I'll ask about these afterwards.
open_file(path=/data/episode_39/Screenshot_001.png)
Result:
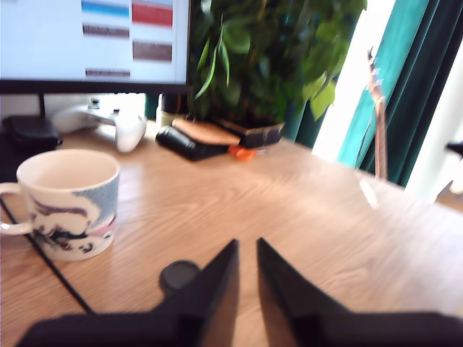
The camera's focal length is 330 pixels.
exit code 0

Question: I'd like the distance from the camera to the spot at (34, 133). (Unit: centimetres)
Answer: 49.2 centimetres

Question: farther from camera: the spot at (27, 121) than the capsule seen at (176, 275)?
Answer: yes

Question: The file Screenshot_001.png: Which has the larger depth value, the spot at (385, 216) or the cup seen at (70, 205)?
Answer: the spot at (385, 216)

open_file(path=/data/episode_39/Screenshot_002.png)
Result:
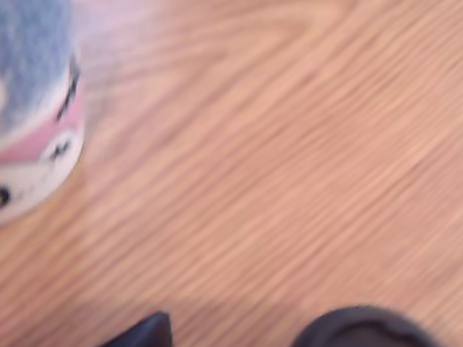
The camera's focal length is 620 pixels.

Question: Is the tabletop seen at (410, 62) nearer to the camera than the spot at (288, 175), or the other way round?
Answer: the spot at (288, 175)

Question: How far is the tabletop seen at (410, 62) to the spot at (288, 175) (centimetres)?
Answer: 7.6 centimetres

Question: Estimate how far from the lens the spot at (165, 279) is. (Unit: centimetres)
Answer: 17.3 centimetres

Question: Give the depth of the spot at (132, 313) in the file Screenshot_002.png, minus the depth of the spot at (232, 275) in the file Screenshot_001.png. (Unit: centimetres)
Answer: 5.3 centimetres

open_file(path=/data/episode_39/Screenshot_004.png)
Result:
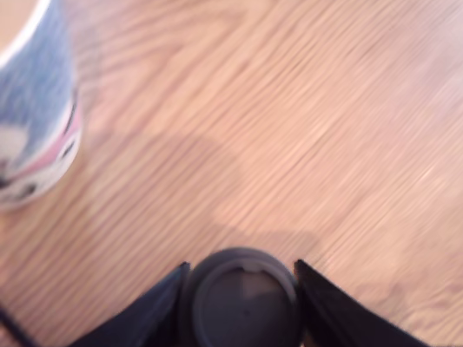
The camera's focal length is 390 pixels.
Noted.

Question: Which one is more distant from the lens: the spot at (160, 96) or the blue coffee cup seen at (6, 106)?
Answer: the spot at (160, 96)

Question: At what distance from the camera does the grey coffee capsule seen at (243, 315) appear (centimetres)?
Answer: 9.8 centimetres

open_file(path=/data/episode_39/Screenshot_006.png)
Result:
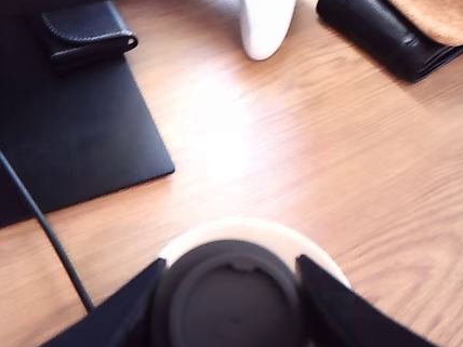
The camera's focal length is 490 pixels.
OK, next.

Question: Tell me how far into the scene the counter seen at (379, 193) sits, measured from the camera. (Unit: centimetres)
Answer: 31.0 centimetres

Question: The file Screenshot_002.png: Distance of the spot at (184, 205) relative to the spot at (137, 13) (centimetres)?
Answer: 8.8 centimetres

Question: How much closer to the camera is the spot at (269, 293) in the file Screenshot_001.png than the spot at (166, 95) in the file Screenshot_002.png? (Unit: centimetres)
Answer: 11.4 centimetres

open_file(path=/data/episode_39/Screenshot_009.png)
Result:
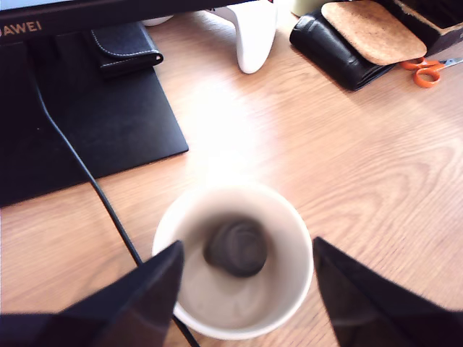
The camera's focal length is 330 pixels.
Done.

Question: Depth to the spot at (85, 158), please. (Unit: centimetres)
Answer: 27.6 centimetres

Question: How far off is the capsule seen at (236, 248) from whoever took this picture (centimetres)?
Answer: 21.3 centimetres

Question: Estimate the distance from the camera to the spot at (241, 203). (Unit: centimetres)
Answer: 20.2 centimetres

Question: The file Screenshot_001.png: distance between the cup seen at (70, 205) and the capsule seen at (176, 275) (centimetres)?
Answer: 10.8 centimetres

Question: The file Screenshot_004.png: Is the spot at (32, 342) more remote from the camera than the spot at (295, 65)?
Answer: no

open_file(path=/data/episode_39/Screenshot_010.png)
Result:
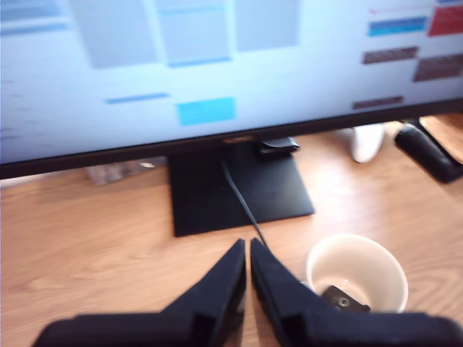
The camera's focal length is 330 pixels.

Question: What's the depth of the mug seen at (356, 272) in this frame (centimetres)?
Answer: 34.2 centimetres

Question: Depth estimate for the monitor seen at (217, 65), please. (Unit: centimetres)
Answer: 29.9 centimetres

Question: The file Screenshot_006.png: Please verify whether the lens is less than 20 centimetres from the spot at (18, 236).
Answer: no

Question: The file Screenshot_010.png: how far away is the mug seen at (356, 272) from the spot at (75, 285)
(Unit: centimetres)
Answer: 31.5 centimetres

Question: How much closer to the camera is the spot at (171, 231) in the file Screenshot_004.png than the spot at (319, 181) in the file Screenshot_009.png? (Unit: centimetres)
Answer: 13.0 centimetres

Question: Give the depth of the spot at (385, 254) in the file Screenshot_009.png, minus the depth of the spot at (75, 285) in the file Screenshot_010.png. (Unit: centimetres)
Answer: -11.9 centimetres

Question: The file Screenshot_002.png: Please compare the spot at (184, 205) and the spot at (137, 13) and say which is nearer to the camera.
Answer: the spot at (184, 205)

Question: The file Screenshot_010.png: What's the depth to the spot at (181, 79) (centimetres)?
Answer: 30.4 centimetres

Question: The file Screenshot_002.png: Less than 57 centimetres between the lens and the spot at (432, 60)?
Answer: yes

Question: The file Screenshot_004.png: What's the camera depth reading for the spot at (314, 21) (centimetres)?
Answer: 21.1 centimetres

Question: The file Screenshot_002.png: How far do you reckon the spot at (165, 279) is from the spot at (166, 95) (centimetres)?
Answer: 6.9 centimetres

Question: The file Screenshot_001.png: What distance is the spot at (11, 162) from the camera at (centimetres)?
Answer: 44.7 centimetres

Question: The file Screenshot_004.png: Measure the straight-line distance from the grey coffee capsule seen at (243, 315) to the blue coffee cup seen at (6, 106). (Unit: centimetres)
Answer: 7.7 centimetres

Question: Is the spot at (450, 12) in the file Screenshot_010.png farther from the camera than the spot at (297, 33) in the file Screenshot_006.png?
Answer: no

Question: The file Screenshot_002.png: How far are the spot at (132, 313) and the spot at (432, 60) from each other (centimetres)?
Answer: 14.8 centimetres

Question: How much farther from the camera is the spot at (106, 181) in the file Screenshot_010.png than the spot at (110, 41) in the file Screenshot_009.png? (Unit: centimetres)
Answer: 16.2 centimetres

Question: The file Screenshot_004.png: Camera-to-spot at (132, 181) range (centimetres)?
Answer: 16.5 centimetres

